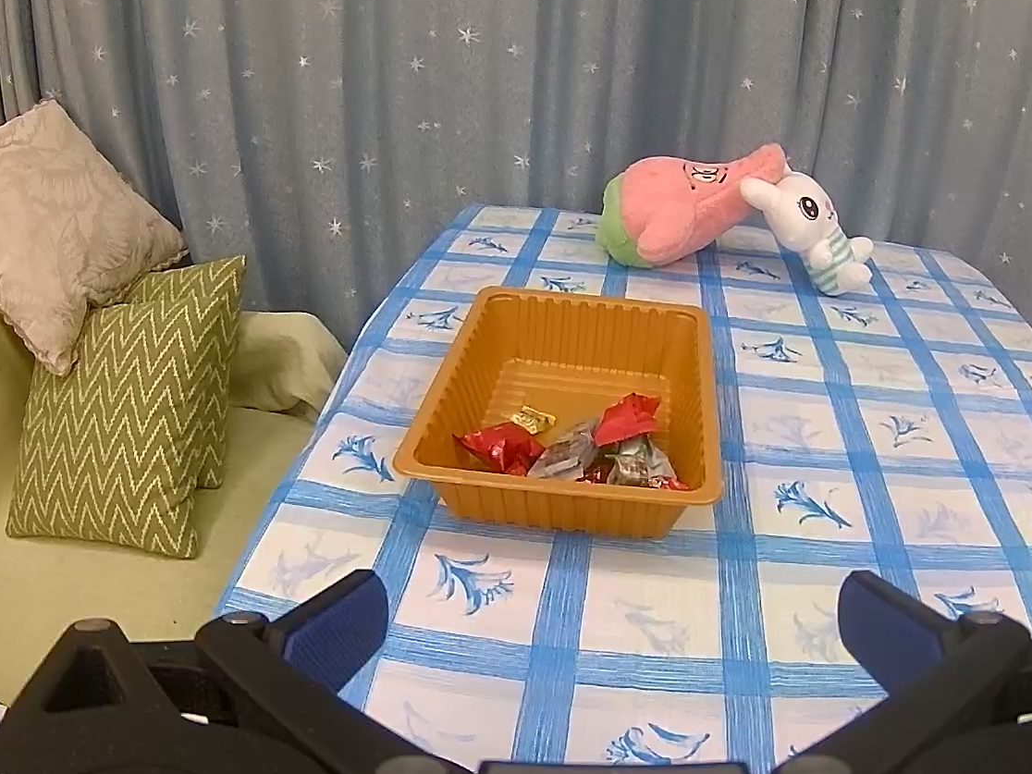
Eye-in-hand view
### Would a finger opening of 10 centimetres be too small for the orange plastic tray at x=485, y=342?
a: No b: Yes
b

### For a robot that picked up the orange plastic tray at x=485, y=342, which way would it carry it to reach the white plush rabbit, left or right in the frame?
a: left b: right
b

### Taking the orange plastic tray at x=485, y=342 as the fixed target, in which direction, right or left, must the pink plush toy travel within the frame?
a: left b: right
a

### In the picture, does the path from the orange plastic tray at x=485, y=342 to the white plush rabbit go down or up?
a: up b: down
a

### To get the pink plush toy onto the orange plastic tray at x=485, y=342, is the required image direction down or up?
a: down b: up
a

